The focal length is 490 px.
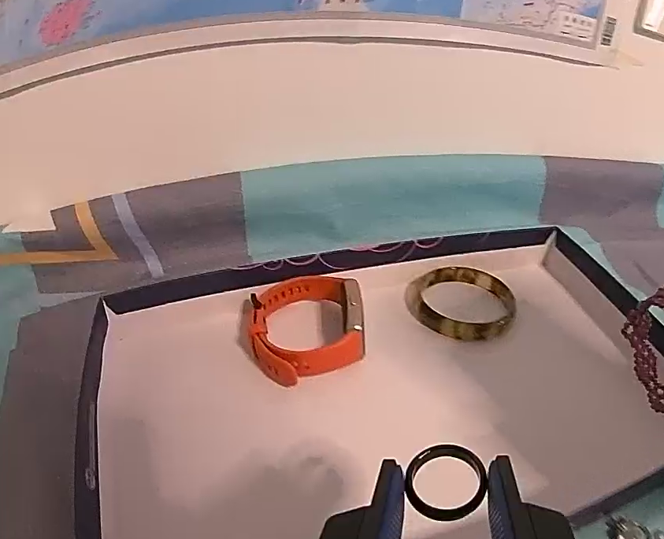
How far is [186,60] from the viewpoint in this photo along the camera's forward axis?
0.968 feet

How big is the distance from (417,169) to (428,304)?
0.422ft

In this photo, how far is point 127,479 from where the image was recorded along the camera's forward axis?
18.7 cm

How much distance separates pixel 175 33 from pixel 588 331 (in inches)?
12.92

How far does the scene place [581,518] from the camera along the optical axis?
14.9 cm

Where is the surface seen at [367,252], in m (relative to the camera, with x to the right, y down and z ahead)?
(0.020, -0.010, 0.283)

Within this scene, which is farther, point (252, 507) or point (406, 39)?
point (406, 39)

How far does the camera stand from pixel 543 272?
0.316 m

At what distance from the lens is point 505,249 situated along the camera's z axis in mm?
309

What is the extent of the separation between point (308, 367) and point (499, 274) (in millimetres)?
155

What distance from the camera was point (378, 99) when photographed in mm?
344

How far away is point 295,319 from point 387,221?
133mm

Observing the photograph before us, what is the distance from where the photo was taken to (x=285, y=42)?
30.6 cm

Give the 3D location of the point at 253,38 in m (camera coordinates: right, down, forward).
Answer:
(-0.059, -0.156, 0.299)

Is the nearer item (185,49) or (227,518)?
(227,518)

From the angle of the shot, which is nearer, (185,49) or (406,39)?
(185,49)

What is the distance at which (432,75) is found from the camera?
1.123 feet
